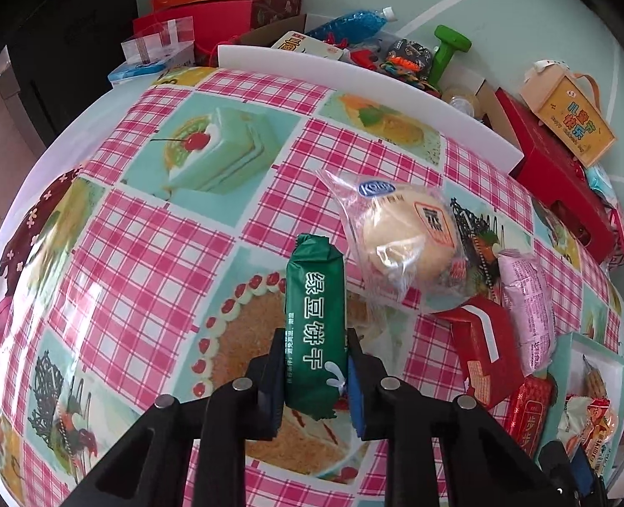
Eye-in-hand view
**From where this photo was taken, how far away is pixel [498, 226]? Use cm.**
18.3 cm.

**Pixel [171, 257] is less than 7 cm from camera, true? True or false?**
false

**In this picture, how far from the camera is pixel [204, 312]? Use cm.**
Pixel [204, 312] sits about 13.0 cm away.

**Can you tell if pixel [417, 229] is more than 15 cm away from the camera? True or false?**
false

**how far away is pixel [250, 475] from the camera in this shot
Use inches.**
I'd say 3.7 in.

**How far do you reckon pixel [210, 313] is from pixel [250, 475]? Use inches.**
3.7 in or so.

